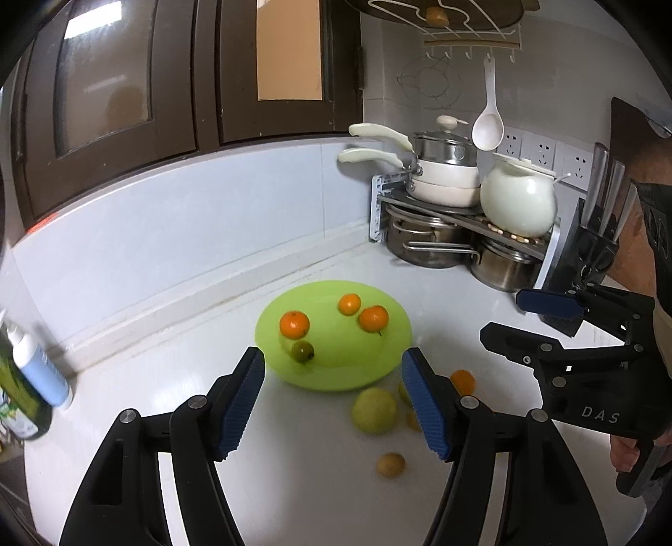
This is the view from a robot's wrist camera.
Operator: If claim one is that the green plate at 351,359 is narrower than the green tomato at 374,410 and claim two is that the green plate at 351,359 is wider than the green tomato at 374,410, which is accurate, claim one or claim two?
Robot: claim two
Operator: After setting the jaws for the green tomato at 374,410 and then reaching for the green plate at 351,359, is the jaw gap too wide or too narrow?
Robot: too narrow
